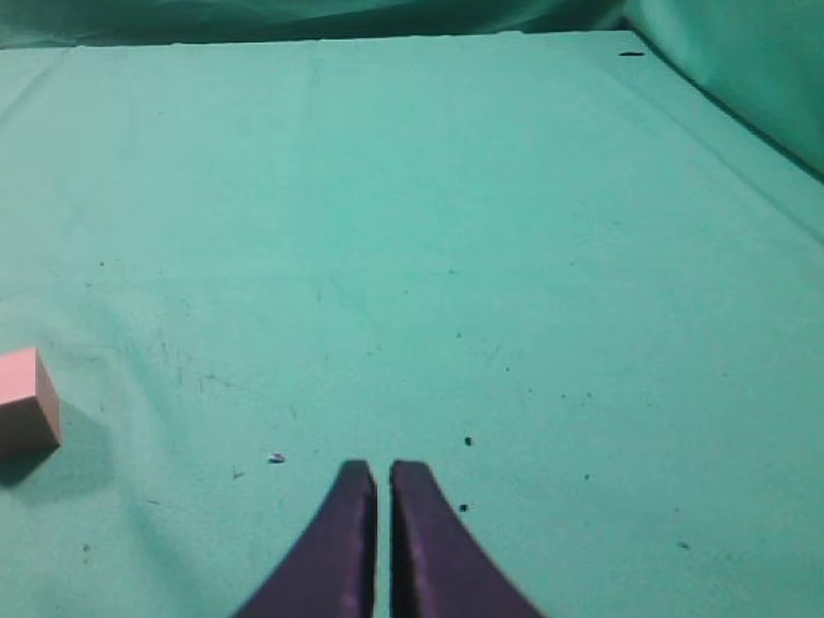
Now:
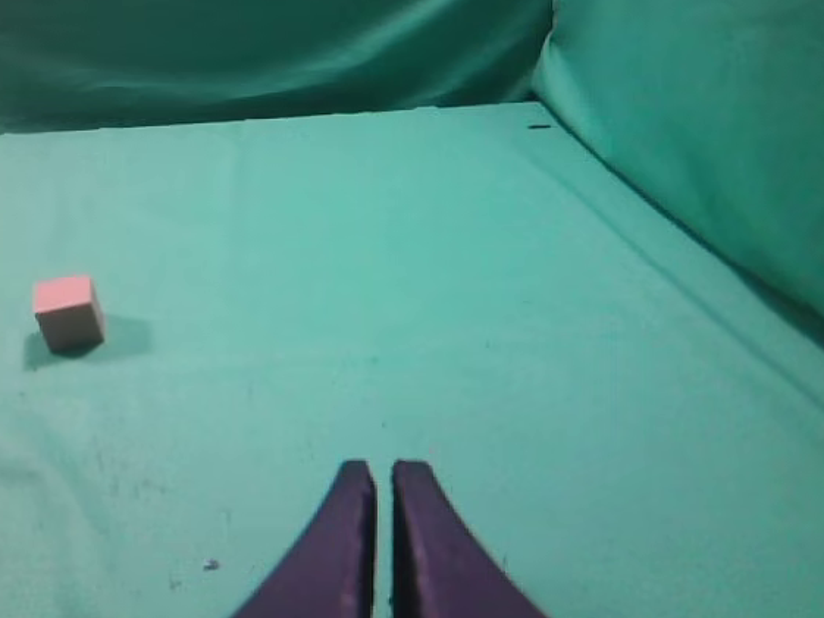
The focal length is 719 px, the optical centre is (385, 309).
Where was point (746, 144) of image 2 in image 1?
out of view
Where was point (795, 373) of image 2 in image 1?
out of view
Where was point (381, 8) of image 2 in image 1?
out of view
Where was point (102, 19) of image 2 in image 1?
out of view
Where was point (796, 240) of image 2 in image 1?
out of view
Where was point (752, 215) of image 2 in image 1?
out of view
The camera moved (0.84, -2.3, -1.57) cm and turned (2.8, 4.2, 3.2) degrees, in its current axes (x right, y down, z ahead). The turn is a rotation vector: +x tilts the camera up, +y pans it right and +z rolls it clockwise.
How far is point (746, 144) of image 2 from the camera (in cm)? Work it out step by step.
Same point in image 1: out of view, so can't triangulate
Depth by eye ≈ 35.0 cm
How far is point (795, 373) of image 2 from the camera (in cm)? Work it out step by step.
Same point in image 1: out of view, so can't triangulate
Depth by eye ≈ 29.4 cm
